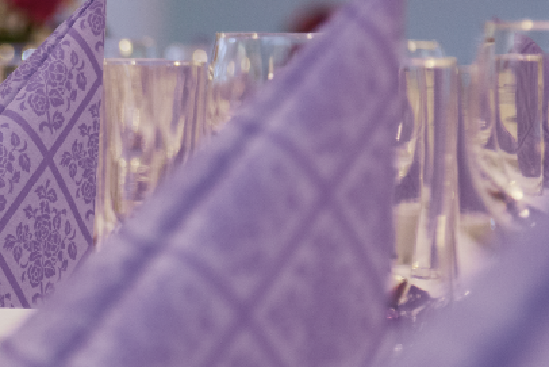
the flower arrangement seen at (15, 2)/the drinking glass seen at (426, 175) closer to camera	The drinking glass
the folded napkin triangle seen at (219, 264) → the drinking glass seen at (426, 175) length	0.33 m
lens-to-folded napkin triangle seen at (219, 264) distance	0.98 m
